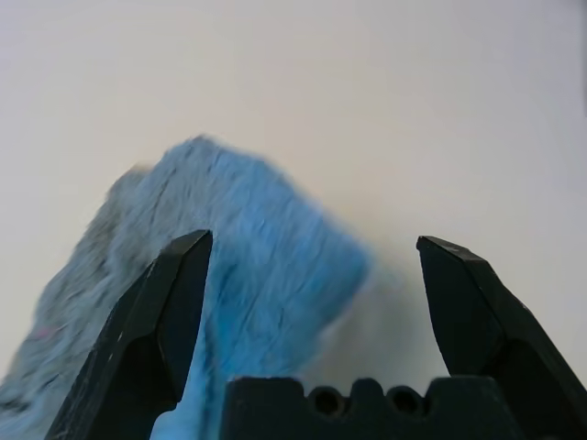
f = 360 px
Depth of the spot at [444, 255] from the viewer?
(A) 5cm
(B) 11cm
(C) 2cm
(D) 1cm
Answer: B
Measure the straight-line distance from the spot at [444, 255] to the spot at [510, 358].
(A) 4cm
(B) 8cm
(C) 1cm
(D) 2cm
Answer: A
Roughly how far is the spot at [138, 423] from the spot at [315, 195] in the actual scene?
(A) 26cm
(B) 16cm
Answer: B
